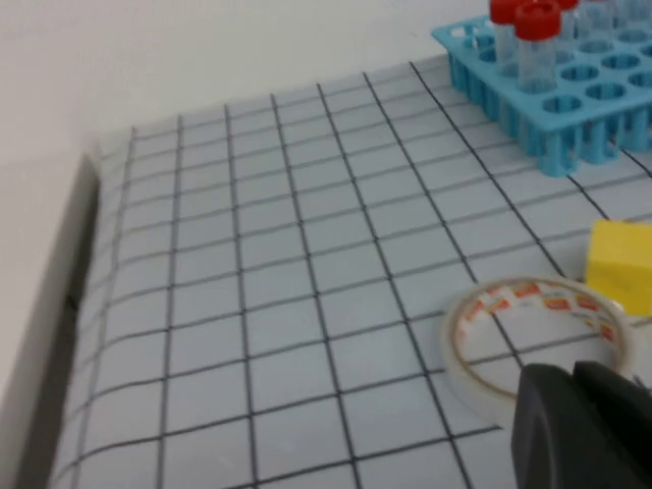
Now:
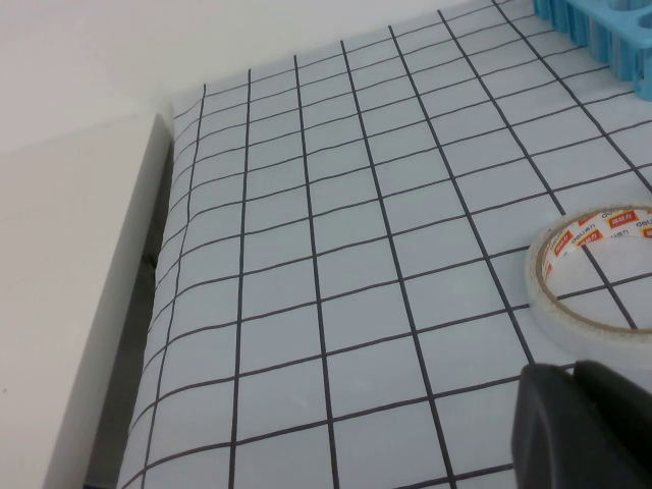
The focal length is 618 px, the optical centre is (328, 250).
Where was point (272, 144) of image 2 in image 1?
[202, 194]
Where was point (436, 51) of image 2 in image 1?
[362, 113]
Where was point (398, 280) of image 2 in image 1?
[324, 341]
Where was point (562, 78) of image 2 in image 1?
[475, 150]
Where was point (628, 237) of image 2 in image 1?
[532, 307]
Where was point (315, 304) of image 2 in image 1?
[242, 361]
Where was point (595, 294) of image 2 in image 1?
[503, 362]
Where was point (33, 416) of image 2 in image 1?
out of view
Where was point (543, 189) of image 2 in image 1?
[458, 257]
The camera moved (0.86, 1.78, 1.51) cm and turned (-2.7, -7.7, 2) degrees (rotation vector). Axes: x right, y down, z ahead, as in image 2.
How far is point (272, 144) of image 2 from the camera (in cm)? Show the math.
Same point in image 1: (202, 194)
Lens distortion: small
Without the rotation = (202, 194) rotated by (2.7, 7.7, -2) degrees = (284, 169)
Disparity in y = 169 - 144 = 25 px
Pixels from centre = 169 - 250 = -81 px
Depth = (focal length · move down - pixels from centre · move ahead) / disparity = (618 · 1.78 - (-81) · 1.51) / 25 = (1100.04 - (-122.31)) / 25 = 1222.35 / 25 = 48.9 cm
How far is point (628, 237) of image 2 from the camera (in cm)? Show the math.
Same point in image 1: (532, 307)
Lens distortion: small
Without the rotation = (532, 307) rotated by (2.7, 7.7, -2) degrees = (630, 271)
Disparity in y = 271 - 237 = 34 px
Pixels from centre = 271 - 250 = 21 px
Depth = (focal length · move down - pixels from centre · move ahead) / disparity = (618 · 1.78 - 21 · 1.51) / 34 = (1100.04 - 31.71) / 34 = 1068.33 / 34 = 31.4 cm
